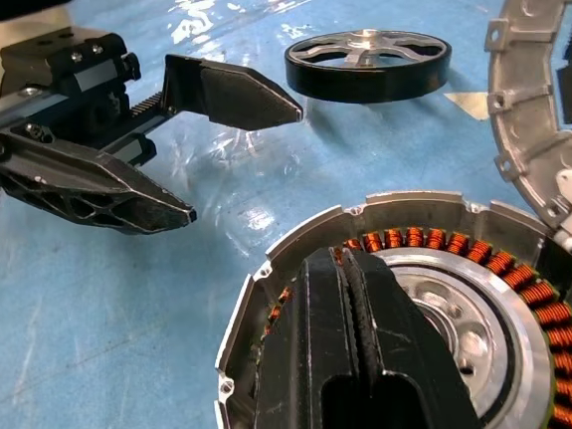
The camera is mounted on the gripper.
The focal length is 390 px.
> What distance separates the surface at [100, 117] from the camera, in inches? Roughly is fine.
7 in
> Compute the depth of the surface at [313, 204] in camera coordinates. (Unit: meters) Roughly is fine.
0.18 m
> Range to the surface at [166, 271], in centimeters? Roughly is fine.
18 cm
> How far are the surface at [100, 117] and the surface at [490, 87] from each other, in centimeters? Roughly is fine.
15 cm
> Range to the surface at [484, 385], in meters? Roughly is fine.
0.09 m
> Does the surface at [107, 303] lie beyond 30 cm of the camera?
No
